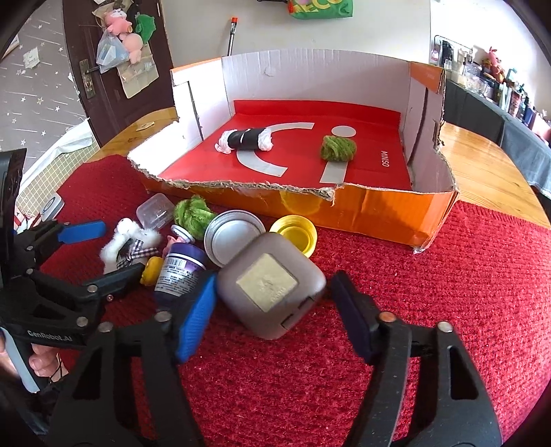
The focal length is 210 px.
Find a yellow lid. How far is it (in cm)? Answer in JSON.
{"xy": [293, 227], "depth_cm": 14.0}
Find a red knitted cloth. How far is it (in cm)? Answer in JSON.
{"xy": [293, 390], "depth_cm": 8.2}
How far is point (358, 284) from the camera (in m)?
0.12
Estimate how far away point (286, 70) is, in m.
0.25
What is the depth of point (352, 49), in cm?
84.9
